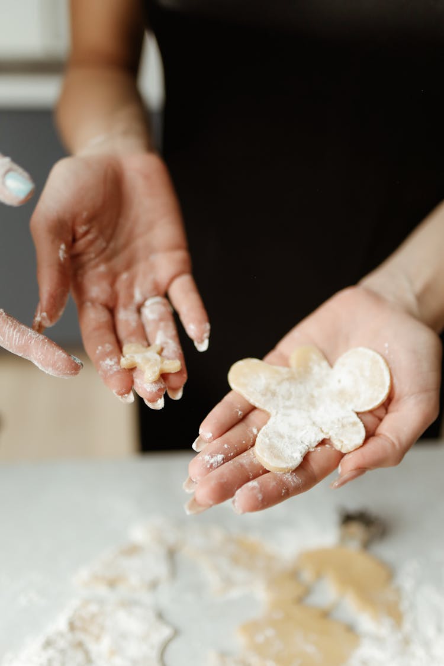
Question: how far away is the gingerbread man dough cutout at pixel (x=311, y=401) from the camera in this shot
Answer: Approximately 0.575 metres.

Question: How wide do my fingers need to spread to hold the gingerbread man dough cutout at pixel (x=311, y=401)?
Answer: About 0.080 metres across.

